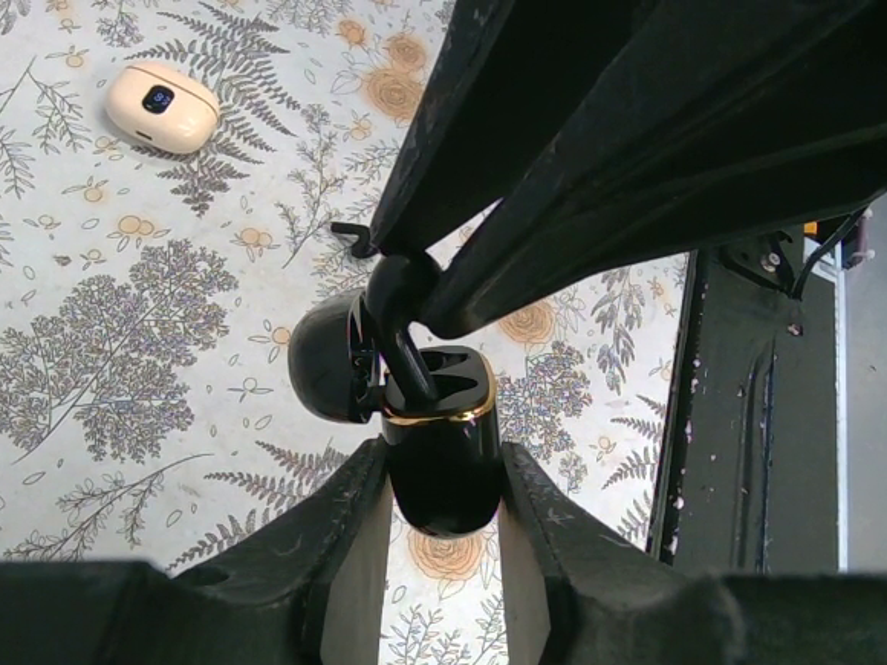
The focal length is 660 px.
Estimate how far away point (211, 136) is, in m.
0.373
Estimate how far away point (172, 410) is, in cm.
31.0
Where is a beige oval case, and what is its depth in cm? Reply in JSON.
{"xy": [176, 129], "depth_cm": 34.5}
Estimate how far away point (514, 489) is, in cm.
11.2
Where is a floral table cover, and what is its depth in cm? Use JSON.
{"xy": [64, 278], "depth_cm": 31.5}
